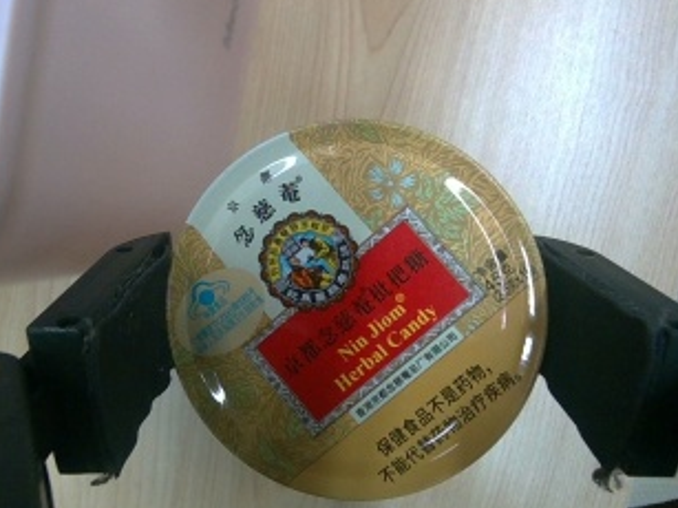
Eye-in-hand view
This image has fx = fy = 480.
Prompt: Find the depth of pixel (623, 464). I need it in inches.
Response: around 2.9 in

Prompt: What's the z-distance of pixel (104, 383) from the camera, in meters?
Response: around 0.066 m

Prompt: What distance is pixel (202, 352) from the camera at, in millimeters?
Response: around 86 mm

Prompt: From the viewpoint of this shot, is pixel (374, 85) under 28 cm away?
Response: yes

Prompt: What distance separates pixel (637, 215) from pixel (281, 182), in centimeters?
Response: around 15.8 cm

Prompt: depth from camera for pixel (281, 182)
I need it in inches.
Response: around 3.2 in

